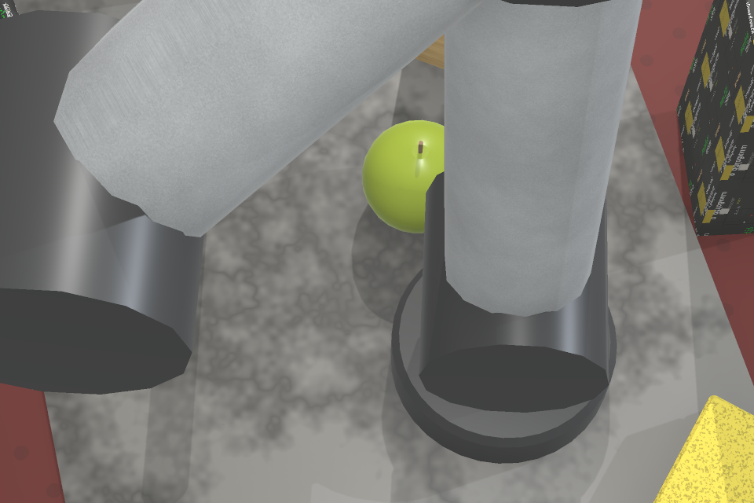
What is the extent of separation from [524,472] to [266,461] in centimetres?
14.0

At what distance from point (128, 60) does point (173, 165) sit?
36mm

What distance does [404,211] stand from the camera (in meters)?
0.925

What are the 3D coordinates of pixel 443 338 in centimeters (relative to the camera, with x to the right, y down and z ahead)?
(3.2, 4.1, 79.9)

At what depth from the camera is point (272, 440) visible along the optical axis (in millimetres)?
913

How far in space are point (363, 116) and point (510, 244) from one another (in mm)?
301

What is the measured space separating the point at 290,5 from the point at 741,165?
448 millimetres

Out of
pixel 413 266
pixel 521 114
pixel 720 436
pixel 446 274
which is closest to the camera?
pixel 521 114

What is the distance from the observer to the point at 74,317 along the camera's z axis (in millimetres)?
530

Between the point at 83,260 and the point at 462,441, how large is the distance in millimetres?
403

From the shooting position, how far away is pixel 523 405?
85.1 cm

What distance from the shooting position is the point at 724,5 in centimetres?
87.6

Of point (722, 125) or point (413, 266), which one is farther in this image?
point (413, 266)

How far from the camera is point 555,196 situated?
0.677 metres

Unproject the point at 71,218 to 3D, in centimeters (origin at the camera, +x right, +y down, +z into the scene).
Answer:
(-9.6, -1.0, 52.2)

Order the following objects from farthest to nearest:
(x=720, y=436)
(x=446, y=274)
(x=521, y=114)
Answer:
(x=720, y=436)
(x=446, y=274)
(x=521, y=114)

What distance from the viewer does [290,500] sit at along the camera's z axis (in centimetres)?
89.9

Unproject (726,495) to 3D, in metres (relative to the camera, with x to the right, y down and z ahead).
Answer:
(0.183, 0.128, 0.876)

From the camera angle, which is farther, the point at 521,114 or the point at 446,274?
the point at 446,274

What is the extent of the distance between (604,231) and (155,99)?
367mm

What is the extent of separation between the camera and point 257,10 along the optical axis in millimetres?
505

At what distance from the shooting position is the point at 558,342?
0.783 meters
